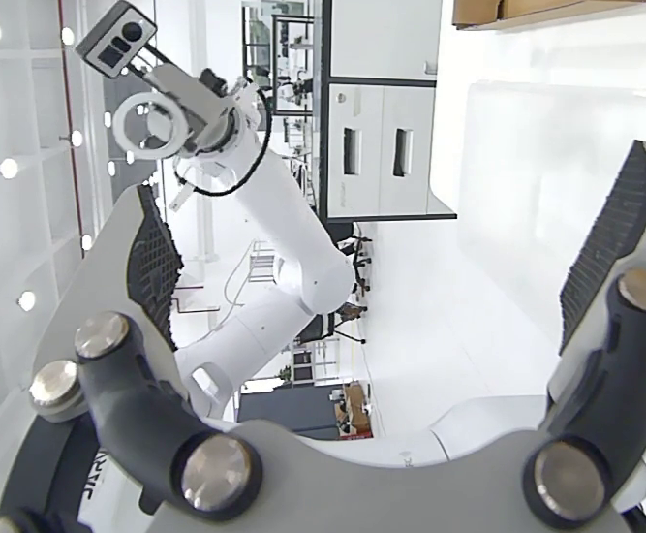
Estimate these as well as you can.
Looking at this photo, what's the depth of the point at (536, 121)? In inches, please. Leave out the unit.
20.3
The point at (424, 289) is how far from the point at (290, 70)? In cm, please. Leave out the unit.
324.2
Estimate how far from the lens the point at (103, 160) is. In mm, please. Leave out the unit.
6303
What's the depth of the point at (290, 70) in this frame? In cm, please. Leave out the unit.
523.3
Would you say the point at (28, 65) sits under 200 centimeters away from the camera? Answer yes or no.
No.
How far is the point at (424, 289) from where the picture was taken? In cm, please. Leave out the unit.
343.9
